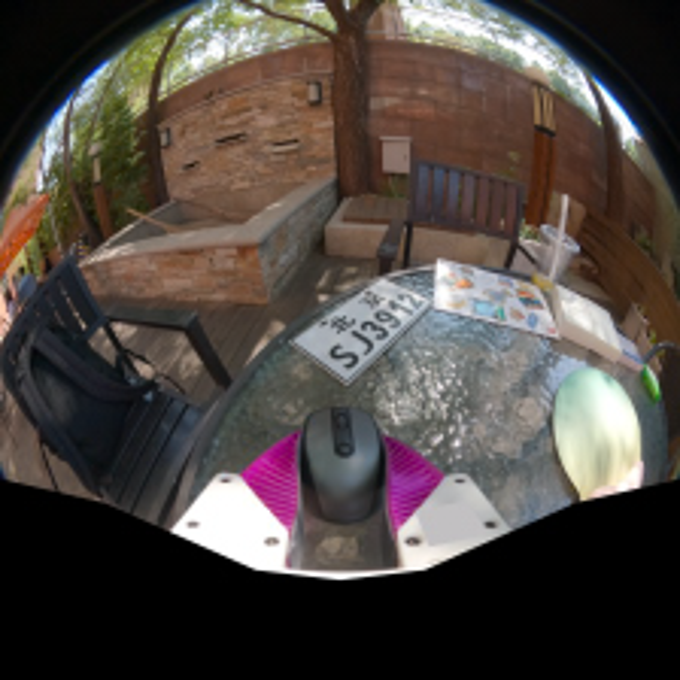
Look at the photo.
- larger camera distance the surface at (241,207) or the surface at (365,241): The surface at (241,207).
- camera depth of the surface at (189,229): 2.90 metres.
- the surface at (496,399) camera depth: 0.23 metres.
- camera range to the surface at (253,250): 1.34 metres.
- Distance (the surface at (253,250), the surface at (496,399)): 1.38 metres.
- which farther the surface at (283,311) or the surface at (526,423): The surface at (283,311).
